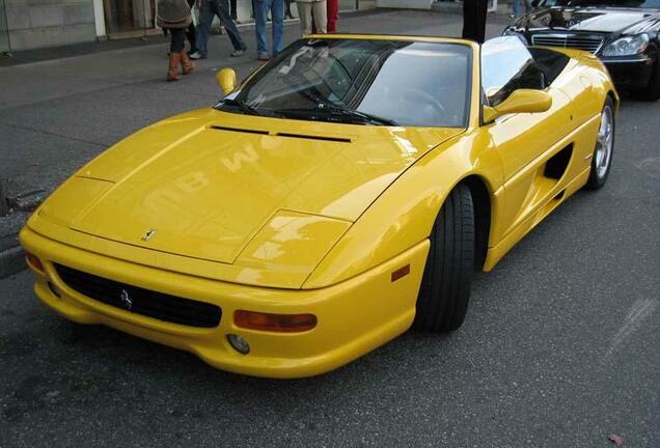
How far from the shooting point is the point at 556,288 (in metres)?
3.75

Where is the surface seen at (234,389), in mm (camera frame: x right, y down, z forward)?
(-393, 678, 2820)

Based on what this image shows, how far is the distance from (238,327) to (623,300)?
222 centimetres

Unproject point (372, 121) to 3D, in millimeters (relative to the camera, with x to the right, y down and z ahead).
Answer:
(211, -513, 3459)

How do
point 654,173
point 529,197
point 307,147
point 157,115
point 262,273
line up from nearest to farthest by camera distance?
point 262,273
point 307,147
point 529,197
point 654,173
point 157,115

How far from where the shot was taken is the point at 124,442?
8.20 ft

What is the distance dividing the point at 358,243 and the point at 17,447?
4.70 feet

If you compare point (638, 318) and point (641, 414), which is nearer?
point (641, 414)

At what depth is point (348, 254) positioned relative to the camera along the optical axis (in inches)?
98.3

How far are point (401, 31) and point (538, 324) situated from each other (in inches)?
449

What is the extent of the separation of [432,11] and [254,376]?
16734 millimetres

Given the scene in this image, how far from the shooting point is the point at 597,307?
3.55m

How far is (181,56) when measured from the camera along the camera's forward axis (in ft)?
28.7

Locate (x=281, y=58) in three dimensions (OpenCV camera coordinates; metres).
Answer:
(-0.30, -1.02, 4.24)

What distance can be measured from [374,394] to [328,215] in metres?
0.76

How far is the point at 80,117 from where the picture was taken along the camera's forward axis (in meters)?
6.82

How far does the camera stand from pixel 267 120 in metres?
3.55

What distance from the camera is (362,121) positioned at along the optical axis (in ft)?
11.3

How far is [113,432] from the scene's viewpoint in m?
2.55

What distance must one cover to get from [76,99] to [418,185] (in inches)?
228

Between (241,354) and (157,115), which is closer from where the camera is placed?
(241,354)

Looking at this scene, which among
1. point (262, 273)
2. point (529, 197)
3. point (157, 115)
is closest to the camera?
point (262, 273)
